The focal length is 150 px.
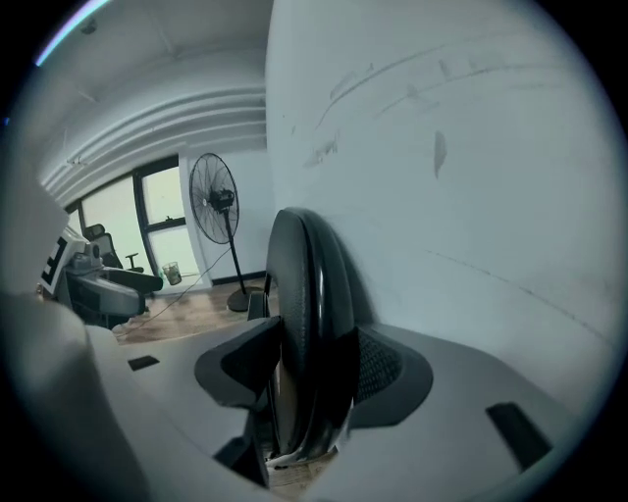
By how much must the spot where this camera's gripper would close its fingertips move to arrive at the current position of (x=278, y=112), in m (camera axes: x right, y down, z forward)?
(-0.104, -0.468, 0.245)

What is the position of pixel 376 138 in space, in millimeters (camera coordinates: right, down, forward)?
(30, -54, 60)

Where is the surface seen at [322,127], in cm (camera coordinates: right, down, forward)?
(0.7, -10.9, 11.3)

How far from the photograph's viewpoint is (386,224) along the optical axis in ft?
0.22

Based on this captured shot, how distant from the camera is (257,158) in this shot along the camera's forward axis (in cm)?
146.3

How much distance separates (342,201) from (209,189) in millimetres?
1387

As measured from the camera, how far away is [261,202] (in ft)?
5.28

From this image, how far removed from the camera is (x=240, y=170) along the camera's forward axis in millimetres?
1450

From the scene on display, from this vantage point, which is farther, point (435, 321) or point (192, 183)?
point (192, 183)

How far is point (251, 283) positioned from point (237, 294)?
10.55 inches

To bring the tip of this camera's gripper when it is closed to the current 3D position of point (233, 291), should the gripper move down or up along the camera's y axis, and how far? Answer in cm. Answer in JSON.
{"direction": "down", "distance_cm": 46.0}

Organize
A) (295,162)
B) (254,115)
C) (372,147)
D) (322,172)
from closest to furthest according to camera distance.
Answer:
1. (372,147)
2. (322,172)
3. (295,162)
4. (254,115)

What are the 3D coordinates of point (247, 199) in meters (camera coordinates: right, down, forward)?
(-0.758, -0.553, 1.558)

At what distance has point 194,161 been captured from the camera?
1.25 metres

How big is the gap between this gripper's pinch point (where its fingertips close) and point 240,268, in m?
1.91

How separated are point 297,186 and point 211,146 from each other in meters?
1.85

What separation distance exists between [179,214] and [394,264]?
2.37 m

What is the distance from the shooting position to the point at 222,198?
1085 millimetres

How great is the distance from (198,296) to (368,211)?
2.07 metres

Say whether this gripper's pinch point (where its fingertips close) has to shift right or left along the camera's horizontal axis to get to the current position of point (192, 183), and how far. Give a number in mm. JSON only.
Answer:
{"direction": "left", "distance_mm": 1041}

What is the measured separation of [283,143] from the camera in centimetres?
32.7

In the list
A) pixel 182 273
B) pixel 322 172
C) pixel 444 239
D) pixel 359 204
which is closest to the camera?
pixel 444 239

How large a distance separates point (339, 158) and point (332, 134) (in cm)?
2.4

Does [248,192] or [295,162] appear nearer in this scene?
[295,162]

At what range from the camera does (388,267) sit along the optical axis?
0.07 metres

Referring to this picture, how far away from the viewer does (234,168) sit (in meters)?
1.42

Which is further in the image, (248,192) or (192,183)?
(248,192)
